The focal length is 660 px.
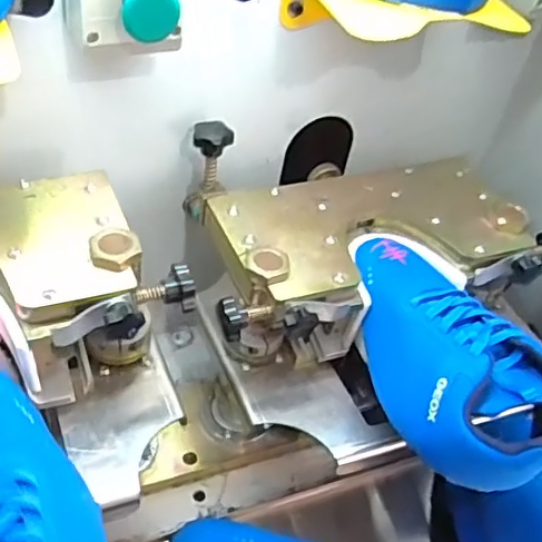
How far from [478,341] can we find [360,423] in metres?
0.127

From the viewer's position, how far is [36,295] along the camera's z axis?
430 mm

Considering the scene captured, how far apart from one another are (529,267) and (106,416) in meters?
0.396

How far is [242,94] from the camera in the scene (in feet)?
2.040

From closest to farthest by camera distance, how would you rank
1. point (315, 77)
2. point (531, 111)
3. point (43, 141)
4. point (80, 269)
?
point (80, 269) < point (43, 141) < point (315, 77) < point (531, 111)

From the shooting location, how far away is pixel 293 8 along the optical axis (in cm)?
57.2

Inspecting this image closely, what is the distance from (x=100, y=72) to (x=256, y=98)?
0.161 metres

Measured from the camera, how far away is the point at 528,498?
60.7 centimetres

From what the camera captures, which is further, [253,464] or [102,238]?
[253,464]

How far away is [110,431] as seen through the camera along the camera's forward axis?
0.483 m

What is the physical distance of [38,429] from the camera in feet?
1.416

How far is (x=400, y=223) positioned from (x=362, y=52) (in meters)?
0.160

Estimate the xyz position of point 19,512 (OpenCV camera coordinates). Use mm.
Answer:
(-151, 146, 377)

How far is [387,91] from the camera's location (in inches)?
27.31

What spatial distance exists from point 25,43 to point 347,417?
40.2 cm

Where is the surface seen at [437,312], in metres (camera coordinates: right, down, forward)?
(0.132, 0.034, 0.544)

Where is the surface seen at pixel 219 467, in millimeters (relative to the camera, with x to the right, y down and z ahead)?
(-54, 209, 686)

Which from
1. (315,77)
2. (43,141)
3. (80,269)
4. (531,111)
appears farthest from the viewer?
(531,111)

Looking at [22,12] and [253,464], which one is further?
[253,464]

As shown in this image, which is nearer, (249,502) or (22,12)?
(22,12)

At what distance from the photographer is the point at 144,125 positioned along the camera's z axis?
0.592 m

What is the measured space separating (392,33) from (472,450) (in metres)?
0.297

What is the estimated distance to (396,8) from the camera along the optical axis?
49.6cm
